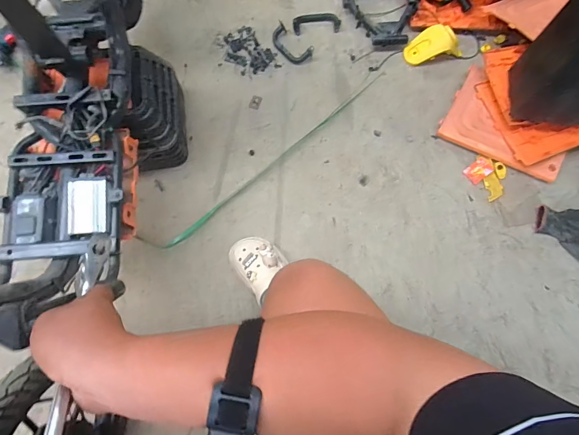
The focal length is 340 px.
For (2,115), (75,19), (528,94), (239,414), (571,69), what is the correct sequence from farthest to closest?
(2,115), (528,94), (571,69), (75,19), (239,414)

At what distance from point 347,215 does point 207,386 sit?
0.715m

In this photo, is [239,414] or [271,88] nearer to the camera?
[239,414]

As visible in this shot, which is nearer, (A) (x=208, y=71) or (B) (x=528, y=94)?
(B) (x=528, y=94)

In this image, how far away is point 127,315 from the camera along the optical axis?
0.847 metres

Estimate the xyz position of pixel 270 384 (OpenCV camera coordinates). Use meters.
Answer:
(-0.014, 0.122, 0.252)

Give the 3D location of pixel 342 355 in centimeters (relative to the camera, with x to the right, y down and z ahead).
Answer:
(3.8, 9.8, 24.5)

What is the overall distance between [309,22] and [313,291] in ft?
3.329

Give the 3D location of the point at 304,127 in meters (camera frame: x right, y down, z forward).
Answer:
(0.044, -0.261, 0.995)

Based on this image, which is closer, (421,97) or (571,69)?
(571,69)

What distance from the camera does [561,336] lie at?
836mm

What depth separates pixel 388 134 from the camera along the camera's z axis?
3.261ft

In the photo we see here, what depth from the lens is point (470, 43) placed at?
3.605ft

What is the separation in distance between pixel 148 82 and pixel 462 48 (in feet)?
3.150

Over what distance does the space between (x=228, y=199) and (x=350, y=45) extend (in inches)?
25.17

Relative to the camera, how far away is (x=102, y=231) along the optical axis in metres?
0.628

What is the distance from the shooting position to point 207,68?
106.5cm

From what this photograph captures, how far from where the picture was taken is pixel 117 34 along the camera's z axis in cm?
71.6

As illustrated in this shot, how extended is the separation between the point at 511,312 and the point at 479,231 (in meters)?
0.208

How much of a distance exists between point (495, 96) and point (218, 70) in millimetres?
814

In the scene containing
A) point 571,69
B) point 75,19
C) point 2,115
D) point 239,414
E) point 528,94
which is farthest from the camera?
point 2,115

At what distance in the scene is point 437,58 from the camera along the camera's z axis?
3.489ft

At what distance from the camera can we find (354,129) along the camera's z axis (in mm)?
980
